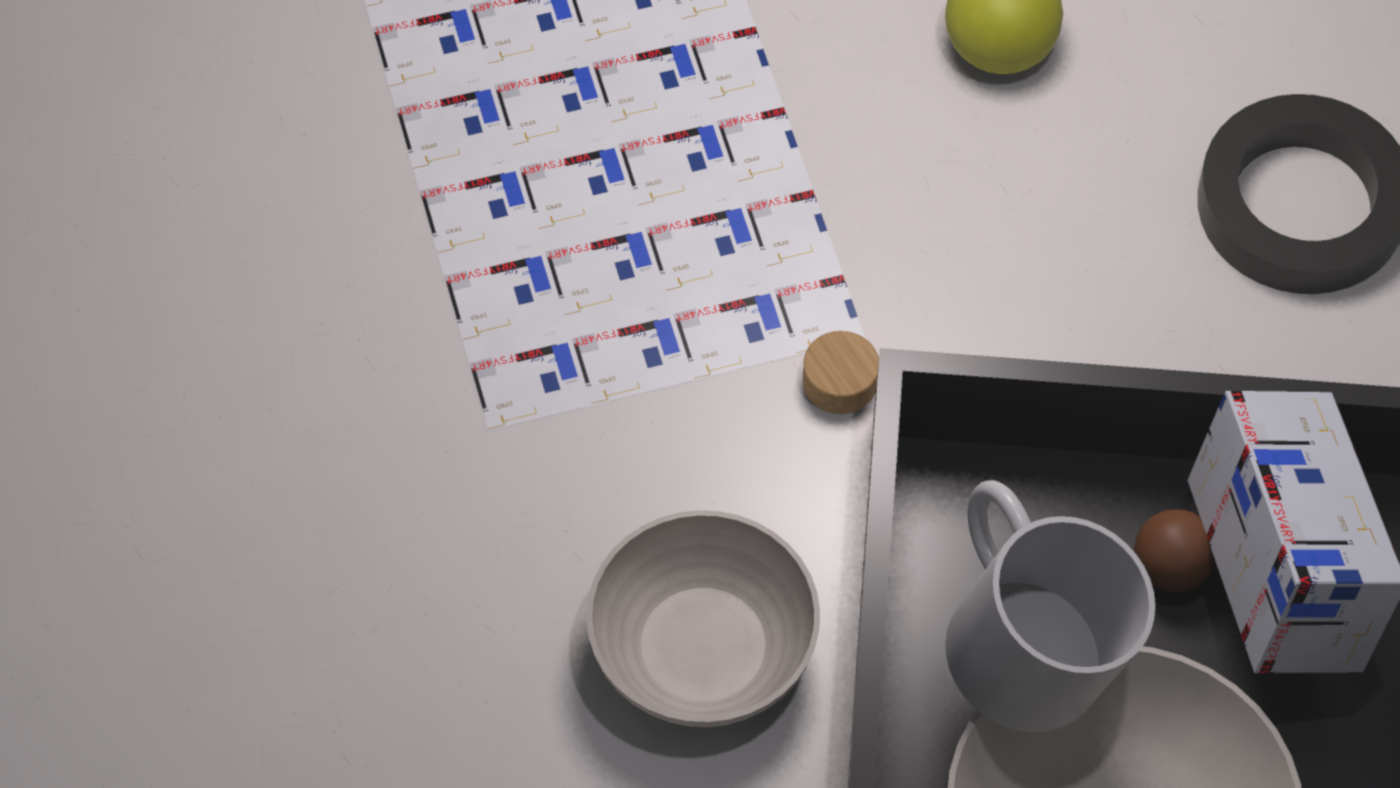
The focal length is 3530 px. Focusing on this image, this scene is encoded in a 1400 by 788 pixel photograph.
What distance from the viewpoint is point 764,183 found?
195.4 cm

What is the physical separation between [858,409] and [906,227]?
119 mm

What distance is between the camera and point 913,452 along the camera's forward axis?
1.870 meters

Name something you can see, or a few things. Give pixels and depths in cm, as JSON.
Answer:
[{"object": "bowl", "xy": [703, 618], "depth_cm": 182.1}]

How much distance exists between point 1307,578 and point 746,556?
0.296m

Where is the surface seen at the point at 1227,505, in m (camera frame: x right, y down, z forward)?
(0.266, 0.056, 1.777)

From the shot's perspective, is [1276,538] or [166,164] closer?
[1276,538]

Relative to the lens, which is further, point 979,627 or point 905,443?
point 905,443

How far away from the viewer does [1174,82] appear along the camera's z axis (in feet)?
6.522

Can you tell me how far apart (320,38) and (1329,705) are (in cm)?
67.7

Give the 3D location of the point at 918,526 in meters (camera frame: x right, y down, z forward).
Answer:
(0.114, 0.069, 1.848)

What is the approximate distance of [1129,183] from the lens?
1.955m

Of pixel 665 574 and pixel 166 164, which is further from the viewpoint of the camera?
pixel 166 164

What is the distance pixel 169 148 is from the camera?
1.965 metres

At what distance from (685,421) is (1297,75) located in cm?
41.0

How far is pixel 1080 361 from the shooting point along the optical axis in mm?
1900

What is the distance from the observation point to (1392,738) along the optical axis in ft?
5.874

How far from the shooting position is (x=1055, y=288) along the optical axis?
6.307 ft
